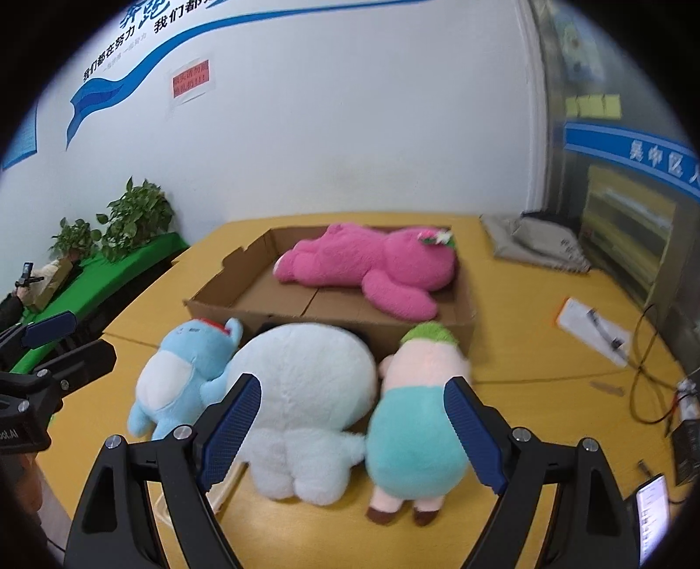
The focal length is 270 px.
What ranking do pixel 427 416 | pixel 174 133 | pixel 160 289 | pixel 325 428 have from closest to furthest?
pixel 427 416 → pixel 325 428 → pixel 160 289 → pixel 174 133

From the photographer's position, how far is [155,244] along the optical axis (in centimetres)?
106.7

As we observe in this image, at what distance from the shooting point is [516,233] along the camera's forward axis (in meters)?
0.623

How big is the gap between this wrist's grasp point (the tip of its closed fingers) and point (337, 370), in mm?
115

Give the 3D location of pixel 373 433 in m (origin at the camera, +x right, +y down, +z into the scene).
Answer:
(0.019, 0.110, 0.210)

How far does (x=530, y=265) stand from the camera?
58.9 centimetres

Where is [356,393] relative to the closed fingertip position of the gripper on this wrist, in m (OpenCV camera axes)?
(0.003, 0.048, 0.114)

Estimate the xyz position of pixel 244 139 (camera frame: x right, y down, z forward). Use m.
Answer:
(-0.440, -0.668, 0.901)

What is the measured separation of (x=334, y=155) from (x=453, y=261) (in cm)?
71.3

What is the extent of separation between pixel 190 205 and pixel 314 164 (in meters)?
0.674

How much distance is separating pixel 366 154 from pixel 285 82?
44.6 centimetres

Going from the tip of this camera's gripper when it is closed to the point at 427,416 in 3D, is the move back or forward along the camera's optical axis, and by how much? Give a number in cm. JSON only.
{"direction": "forward", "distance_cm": 6.2}

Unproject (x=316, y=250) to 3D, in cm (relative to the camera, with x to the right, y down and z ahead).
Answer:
(-7.0, -10.3, 52.5)

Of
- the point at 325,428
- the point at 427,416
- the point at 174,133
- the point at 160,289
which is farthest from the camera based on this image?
the point at 174,133

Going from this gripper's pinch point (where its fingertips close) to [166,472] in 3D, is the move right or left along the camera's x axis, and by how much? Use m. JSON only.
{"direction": "left", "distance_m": 0.052}

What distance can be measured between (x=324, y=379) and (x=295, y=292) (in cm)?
32.5

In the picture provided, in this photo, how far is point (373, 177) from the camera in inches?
36.90

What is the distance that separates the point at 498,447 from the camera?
6.3cm

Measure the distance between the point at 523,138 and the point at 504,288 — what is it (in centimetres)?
70.5

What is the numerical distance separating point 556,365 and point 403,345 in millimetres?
270

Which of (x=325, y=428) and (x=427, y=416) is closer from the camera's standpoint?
(x=427, y=416)

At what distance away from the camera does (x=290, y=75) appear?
0.727 metres

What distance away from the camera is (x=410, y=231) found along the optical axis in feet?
1.523

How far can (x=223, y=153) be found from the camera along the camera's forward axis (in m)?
0.942

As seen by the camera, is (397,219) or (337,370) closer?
(337,370)

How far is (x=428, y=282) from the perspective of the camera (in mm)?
444

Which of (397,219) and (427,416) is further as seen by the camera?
(397,219)
